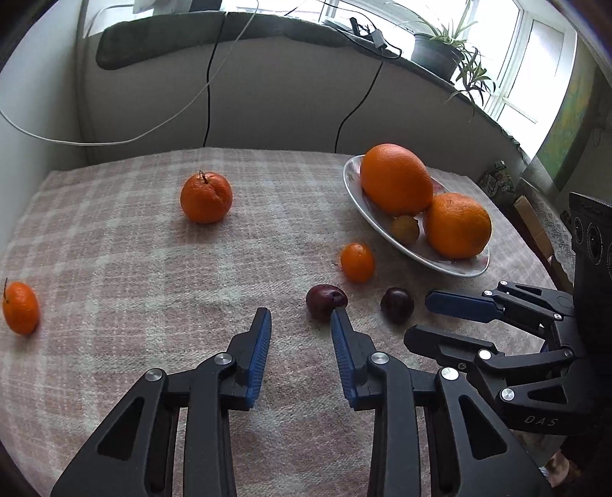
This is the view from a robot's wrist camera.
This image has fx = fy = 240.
Range to the small mandarin at [356, 262] (cm)? Leave out the unit.

15.8

Is distance camera to the surface at [444, 255] smaller than 30 cm?

Yes.

As seen in the photo, which lies farther from the camera: the surface at [402, 120] or the small brownish fruit at [404, 229]?

surface at [402, 120]

Tell me the distance from the viewpoint to the surface at [123, 331]. Give it in cm. Leave out the unit.

10.4

